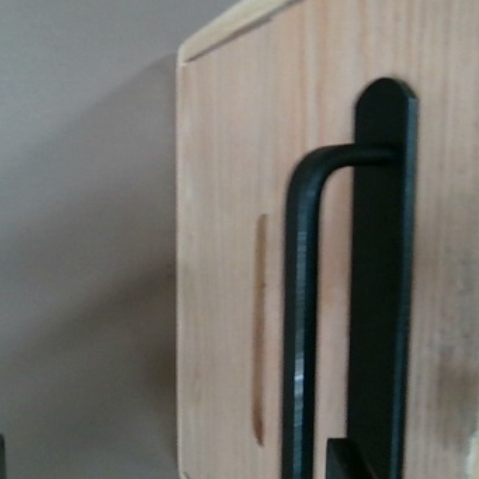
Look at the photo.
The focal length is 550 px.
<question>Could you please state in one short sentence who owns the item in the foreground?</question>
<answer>The photo does not show who owns it.</answer>
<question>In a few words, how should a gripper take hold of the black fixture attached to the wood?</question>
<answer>Grasp around its raised bar.</answer>
<question>How much reach is still needed along the approach axis to get level with the handle bar seen at (298, 364)?</question>
<answer>around 0.9 centimetres</answer>
<question>Is the target, the handle bar seen at (298, 364), left or right of where the fingers are?</question>
<answer>right</answer>
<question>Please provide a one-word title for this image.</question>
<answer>Handle</answer>
